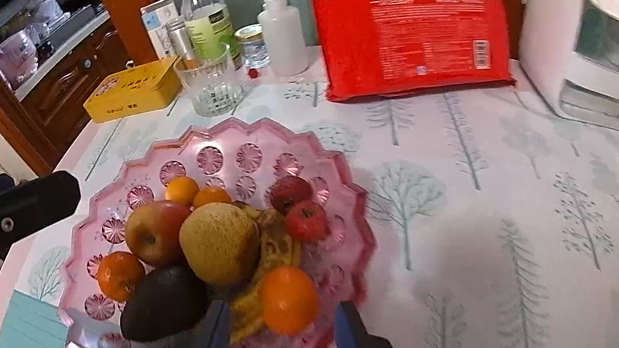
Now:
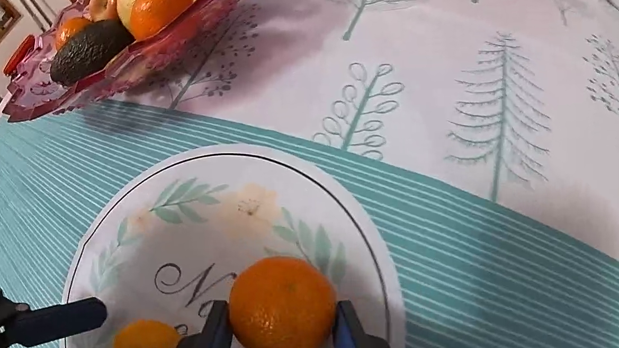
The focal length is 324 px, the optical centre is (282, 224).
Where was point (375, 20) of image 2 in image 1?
[423, 241]
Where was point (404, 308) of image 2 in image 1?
out of view
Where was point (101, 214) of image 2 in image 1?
out of view
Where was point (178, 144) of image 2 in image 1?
out of view
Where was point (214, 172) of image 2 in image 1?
out of view
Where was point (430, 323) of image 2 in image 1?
out of view
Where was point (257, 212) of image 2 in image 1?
out of view
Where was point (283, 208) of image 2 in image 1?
out of view
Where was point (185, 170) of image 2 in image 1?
out of view
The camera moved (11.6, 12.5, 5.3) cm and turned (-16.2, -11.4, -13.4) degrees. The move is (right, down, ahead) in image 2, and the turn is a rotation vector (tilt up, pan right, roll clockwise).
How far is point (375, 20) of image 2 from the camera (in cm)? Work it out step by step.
Match in image 1: (423, 241)
Lens distortion: too large to triangulate
Depth: about 19.5 cm
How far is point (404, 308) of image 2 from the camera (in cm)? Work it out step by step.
Match in image 1: out of view, so can't triangulate
Depth: about 12.8 cm
